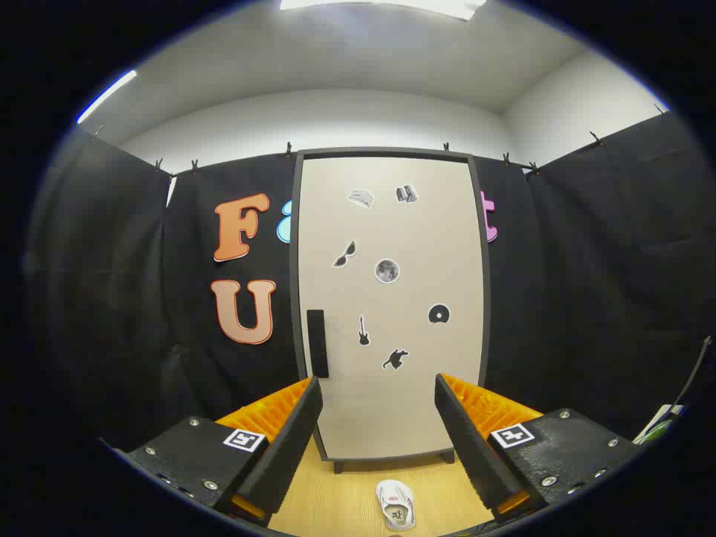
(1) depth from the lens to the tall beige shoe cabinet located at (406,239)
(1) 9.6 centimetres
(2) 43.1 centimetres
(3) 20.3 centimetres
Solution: 2
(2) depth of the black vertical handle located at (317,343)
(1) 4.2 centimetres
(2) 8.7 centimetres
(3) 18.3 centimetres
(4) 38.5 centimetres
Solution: 4
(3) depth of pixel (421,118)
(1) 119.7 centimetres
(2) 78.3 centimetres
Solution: 1
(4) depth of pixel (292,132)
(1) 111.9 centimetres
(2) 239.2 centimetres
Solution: 1
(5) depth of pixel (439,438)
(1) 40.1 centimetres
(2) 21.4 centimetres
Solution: 1
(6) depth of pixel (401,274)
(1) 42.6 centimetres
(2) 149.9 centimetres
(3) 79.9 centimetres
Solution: 1
